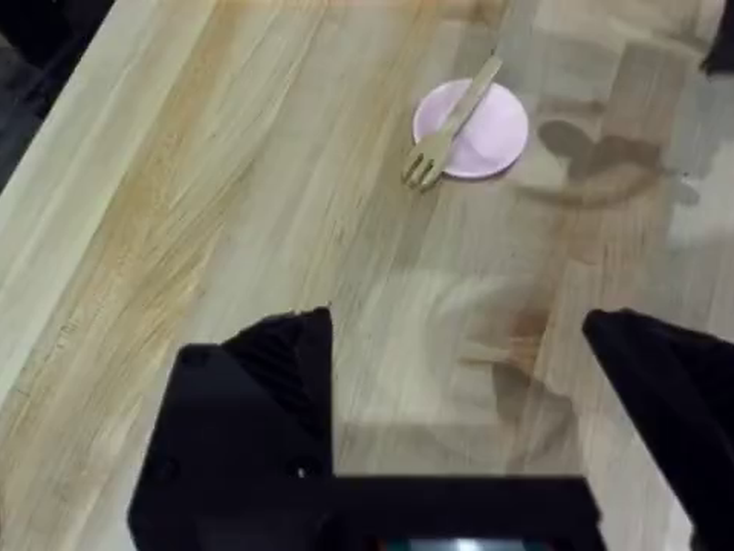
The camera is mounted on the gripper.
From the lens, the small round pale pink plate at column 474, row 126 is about 41 cm away.
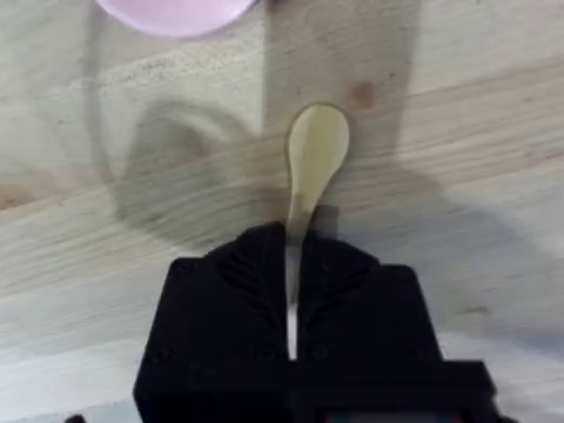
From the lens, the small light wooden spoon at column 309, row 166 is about 20 cm away.
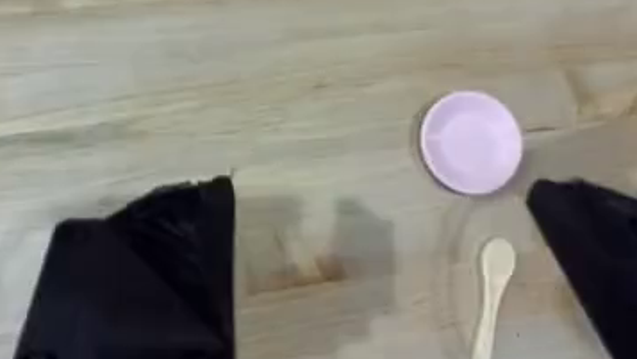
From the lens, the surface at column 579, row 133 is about 44 cm away.
